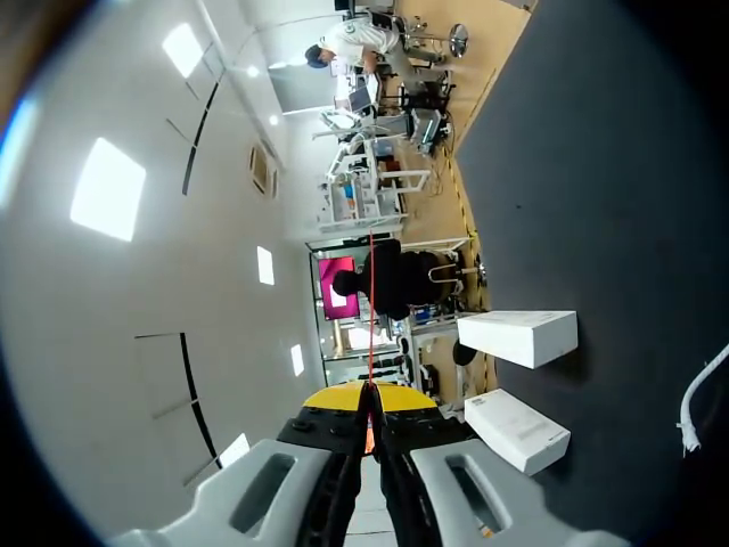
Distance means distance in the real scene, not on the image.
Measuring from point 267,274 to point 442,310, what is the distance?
2.795 m

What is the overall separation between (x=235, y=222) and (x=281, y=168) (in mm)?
2513

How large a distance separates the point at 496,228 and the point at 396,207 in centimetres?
446.1

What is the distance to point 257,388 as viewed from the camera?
2.754m

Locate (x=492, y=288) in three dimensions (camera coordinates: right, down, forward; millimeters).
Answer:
(308, 25, 553)

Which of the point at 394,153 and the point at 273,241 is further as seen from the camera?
the point at 394,153

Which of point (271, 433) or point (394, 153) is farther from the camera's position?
point (394, 153)

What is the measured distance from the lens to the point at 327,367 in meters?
5.926

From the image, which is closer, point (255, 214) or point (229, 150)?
point (229, 150)

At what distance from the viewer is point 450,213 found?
8.236ft

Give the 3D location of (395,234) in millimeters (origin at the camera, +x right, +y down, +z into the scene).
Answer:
(581, -1041, 5504)

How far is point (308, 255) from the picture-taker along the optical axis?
238.74 inches

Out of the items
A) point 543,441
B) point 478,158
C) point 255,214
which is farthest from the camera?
point 255,214

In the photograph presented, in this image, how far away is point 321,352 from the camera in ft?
19.489

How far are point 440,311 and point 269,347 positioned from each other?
102.72 inches

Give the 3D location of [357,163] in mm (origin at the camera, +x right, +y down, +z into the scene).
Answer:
(-312, -2627, 5024)

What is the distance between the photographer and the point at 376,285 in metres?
1.681

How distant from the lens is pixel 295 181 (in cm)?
483.3

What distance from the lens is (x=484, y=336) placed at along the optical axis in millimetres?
411

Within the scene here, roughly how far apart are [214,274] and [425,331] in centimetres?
223.7

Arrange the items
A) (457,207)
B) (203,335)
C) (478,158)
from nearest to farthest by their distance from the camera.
(478,158), (203,335), (457,207)

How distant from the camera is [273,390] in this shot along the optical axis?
3.243m

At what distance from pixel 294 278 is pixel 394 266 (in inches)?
157.67
